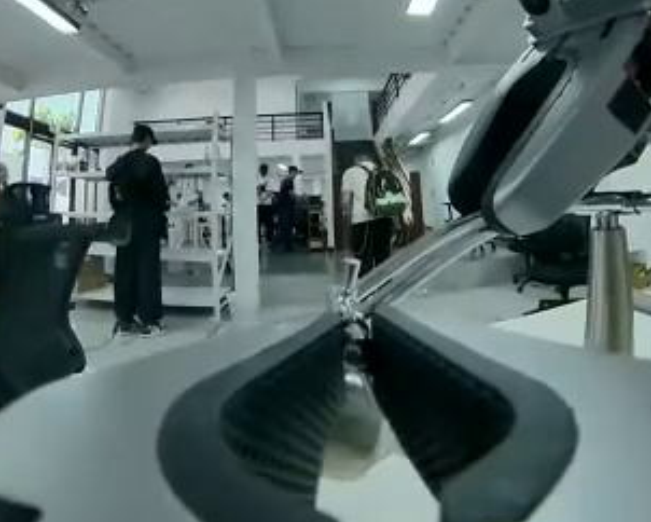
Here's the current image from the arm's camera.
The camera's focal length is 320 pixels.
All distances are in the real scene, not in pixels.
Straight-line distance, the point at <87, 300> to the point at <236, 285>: 1.73 metres.
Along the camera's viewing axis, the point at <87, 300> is 3.39 metres out.
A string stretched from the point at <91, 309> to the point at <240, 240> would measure 1.72 metres.
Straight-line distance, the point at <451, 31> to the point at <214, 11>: 2.51 metres.
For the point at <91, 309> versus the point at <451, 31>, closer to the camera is the point at <451, 31>.
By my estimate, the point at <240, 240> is 3.40 metres from the camera.
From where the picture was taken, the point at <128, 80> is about 3.20 metres away.
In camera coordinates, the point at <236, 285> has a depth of 3.47 metres.
